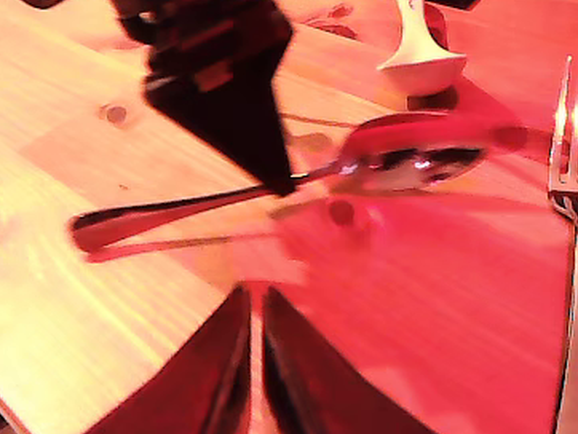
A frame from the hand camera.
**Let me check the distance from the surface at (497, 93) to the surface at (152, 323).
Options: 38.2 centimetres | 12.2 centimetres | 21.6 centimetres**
21.6 centimetres

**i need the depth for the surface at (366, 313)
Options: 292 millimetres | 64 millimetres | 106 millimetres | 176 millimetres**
292 millimetres

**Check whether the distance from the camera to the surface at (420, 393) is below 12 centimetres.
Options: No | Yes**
No

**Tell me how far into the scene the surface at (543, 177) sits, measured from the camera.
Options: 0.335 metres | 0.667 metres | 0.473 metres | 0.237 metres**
0.335 metres

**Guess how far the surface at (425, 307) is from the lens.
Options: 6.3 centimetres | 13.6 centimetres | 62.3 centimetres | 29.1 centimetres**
29.1 centimetres

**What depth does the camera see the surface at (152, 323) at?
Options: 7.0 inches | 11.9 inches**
11.9 inches

